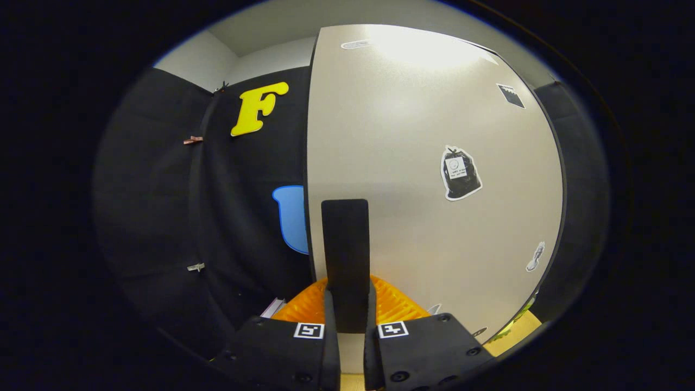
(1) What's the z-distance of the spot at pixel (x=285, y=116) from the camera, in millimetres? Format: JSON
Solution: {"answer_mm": 640}
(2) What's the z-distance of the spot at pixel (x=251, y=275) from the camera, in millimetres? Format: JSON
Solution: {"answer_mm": 598}
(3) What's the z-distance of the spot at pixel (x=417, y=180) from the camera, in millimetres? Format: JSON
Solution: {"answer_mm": 177}
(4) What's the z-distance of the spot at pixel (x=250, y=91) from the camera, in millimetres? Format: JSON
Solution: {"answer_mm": 626}
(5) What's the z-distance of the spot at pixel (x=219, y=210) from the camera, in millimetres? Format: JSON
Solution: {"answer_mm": 603}
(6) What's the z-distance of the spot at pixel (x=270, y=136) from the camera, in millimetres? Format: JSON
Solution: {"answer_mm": 634}
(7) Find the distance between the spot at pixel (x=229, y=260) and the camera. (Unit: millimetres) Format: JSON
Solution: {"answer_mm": 587}
